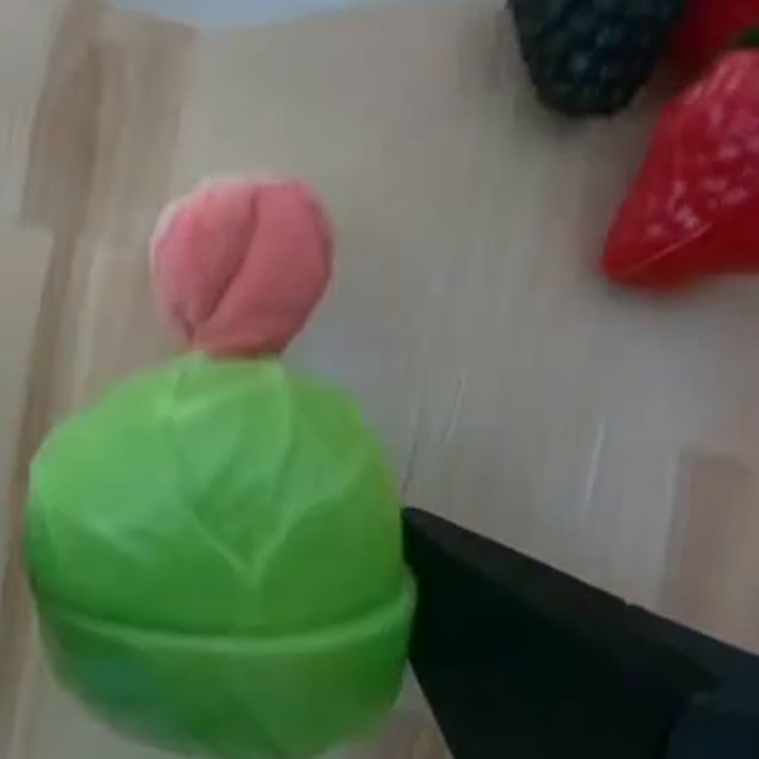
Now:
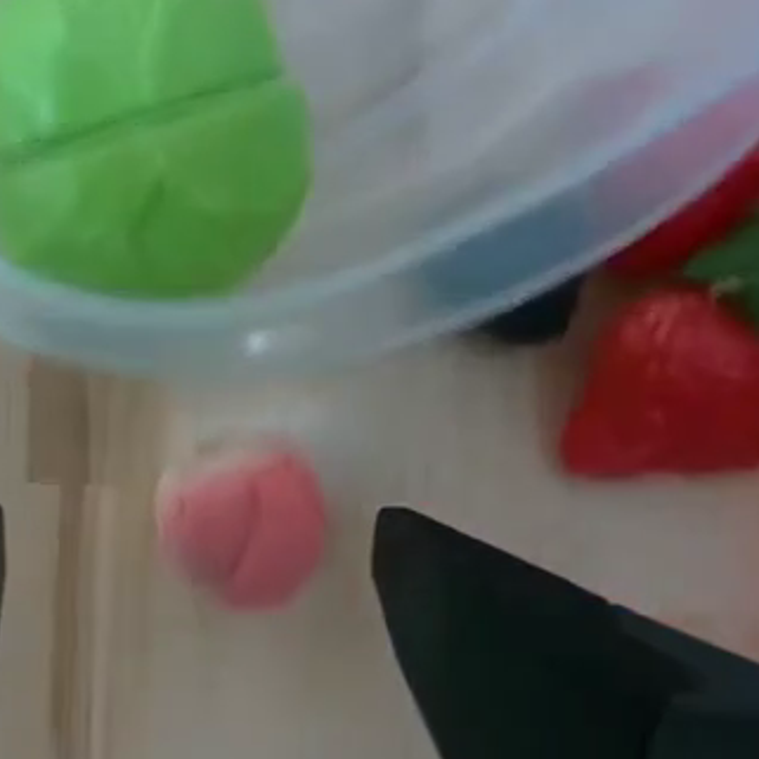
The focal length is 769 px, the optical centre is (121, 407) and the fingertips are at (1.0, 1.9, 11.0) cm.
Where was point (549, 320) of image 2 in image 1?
[618, 79]
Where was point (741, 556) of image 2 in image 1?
out of view
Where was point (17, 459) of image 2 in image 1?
[11, 201]
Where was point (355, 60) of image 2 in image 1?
out of view
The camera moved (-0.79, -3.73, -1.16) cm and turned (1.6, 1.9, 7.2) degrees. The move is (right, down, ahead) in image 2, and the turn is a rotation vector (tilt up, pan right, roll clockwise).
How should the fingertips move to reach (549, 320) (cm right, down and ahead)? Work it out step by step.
Same point in image 1: (618, 79)
Lens distortion: small
Without the rotation = (618, 79) rotated by (-1.6, -1.9, -7.2) degrees = (535, 54)
Disparity in y = 54 - 320 = -266 px
Pixels from centre = 54 - 407 = -353 px
Depth = (focal length * move down - pixels from centre * move ahead) / disparity = (769 * (-3.73) - (-353) * (-1.16)) / (-266) = (-2868.37 - 409.48) / (-266) = -3277.85 / (-266) = 12.3 cm
Right of the camera = (x - centre x) * depth / focal length = (549 - 121) * 12.3 / 769 = 6.8 cm
Down from the camera = (y - centre y) * depth / focal length = (320 - 407) * 12.3 / 769 = -1.4 cm
Offset = (right, down, depth) - fingertips = (6.8, -1.4, 12.3) - (1.0, 1.9, 11.0) = (5.8, -3.3, 1.3) cm
Would closing now pinch that exact spot? no
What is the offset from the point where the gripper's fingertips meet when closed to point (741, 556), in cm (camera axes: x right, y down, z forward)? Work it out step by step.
Same point in image 1: out of view, so can't triangulate
Estimated depth ~ 12.7 cm
Right of the camera ~ 10.4 cm
Down from the camera ~ 2.5 cm
Offset = (right, down, depth) - fingertips = (10.4, 2.5, 12.7) - (1.0, 1.9, 11.0) = (9.4, 0.6, 1.7) cm
Would closing now pinch that exact spot? no
